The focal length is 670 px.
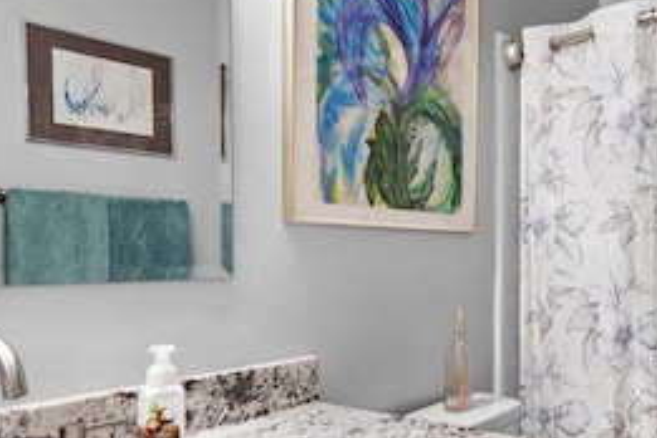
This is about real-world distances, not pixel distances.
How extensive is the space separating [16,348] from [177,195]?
0.36 metres

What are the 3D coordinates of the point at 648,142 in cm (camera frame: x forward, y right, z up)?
(180, 92, 23)

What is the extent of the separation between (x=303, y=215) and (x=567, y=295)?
0.92 m

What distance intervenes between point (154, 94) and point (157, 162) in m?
0.12

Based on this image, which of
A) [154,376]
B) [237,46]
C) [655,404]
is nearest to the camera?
[154,376]

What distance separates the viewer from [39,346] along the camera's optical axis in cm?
117

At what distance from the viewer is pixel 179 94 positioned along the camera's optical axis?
4.43 feet

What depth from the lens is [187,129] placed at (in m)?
1.35

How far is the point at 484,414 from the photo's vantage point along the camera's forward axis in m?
1.77

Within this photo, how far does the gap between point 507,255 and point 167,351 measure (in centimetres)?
125

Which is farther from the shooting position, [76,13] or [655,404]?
[655,404]

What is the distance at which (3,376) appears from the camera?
0.89m

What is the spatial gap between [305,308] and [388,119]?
53cm

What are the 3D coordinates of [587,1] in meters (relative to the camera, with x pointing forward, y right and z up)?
(2.58, 1.04, 0.88)

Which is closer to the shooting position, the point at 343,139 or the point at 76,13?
the point at 76,13

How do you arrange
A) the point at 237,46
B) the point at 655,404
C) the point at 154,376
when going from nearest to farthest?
the point at 154,376 → the point at 237,46 → the point at 655,404

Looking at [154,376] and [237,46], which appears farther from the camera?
[237,46]

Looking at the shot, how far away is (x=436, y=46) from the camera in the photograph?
6.13 feet

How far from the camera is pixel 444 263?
1922 millimetres

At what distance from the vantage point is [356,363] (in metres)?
1.63

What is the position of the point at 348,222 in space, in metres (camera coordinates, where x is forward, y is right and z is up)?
(1.61, 0.06, -0.01)

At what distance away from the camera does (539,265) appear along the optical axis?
79.6 inches

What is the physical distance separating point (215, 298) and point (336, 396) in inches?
15.7
